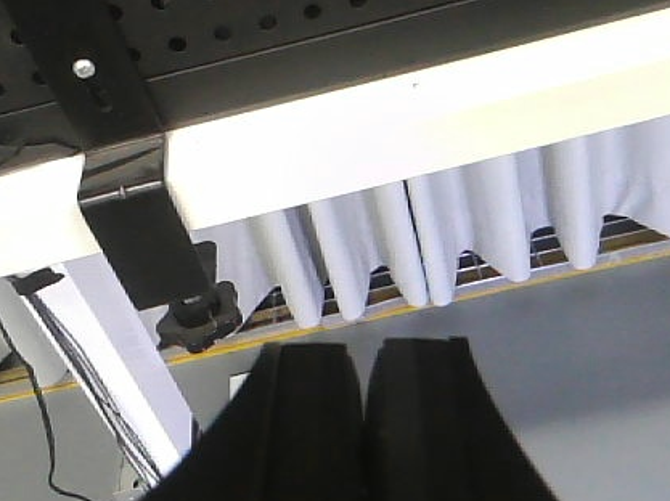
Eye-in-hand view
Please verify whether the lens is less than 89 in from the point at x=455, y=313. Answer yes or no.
Yes
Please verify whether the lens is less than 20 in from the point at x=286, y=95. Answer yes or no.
Yes
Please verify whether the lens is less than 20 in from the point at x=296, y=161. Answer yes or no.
Yes
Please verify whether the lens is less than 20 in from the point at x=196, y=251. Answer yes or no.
Yes
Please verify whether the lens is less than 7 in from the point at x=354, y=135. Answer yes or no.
No
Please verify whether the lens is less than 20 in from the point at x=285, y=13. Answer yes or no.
Yes
